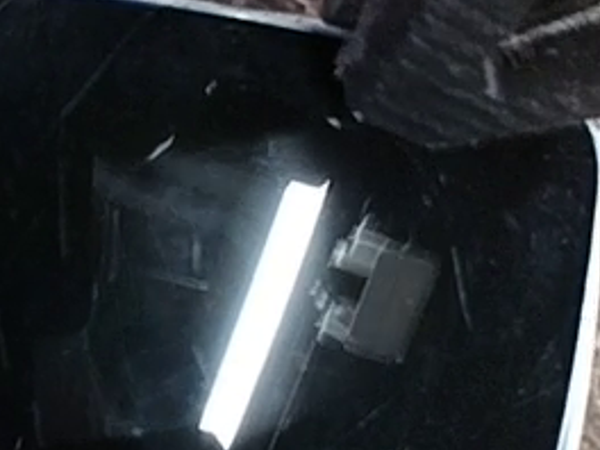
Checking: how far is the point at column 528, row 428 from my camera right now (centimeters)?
10.0 cm
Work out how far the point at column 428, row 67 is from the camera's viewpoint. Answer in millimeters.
73 mm
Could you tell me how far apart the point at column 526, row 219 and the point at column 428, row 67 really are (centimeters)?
3.5 cm
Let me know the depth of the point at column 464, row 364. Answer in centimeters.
9.7 cm
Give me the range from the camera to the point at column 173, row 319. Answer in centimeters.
8.3 cm
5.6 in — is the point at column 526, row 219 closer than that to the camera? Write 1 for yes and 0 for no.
1
